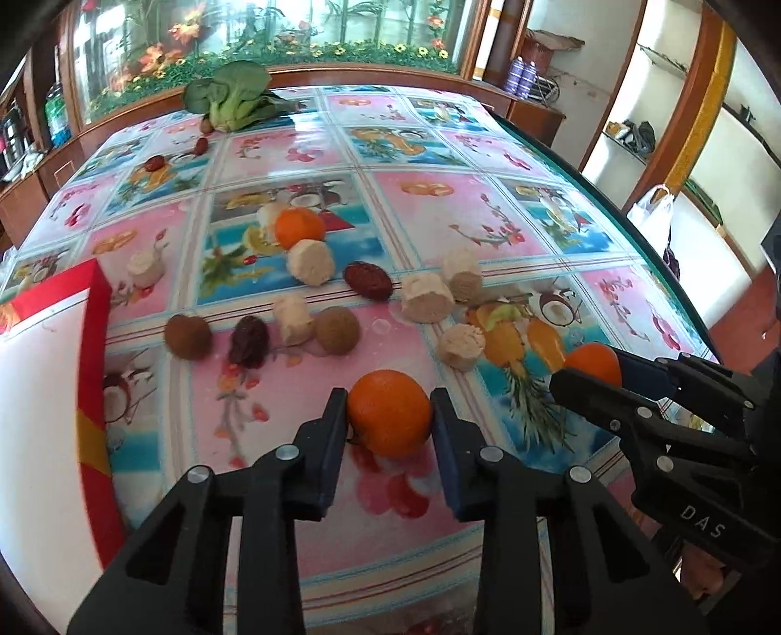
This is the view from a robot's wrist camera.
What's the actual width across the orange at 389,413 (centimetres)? 2.9 centimetres
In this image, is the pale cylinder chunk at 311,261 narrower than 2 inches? Yes
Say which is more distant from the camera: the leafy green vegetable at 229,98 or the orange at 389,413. The leafy green vegetable
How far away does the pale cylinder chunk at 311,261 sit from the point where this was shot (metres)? 0.157 metres
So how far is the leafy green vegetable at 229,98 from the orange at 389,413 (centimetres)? 41.5 centimetres
